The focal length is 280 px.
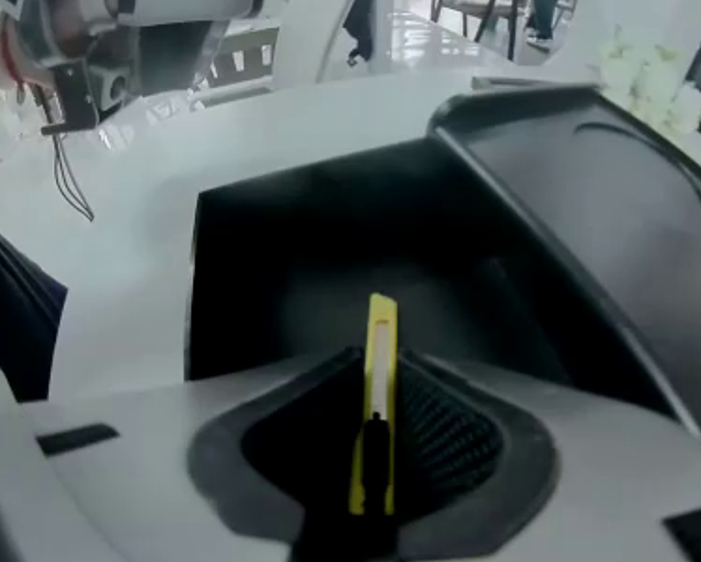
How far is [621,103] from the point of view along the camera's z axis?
0.718ft

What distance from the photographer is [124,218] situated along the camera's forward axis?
203mm

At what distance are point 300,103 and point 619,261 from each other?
315mm

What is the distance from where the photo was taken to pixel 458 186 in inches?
4.58

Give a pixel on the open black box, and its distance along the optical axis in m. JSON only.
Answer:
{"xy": [287, 263], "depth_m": 0.163}

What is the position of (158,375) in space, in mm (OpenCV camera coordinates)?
(-103, 55, 143)

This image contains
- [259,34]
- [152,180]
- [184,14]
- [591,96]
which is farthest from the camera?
[259,34]

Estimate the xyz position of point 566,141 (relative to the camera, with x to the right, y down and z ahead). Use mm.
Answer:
(107, -64, 103)

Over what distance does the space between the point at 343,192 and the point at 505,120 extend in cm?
9.1

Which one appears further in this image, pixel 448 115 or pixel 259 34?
pixel 259 34

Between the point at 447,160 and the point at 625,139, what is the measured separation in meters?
0.113

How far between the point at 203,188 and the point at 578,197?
0.820 ft

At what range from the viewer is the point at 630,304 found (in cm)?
6.5

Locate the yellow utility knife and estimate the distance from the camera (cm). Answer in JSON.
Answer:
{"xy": [375, 375], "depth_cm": 11.6}

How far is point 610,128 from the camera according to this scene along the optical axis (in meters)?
0.106

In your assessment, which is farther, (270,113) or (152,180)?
(270,113)

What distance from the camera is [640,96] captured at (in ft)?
0.650

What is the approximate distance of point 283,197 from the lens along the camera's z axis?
0.421ft

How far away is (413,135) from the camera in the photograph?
225mm
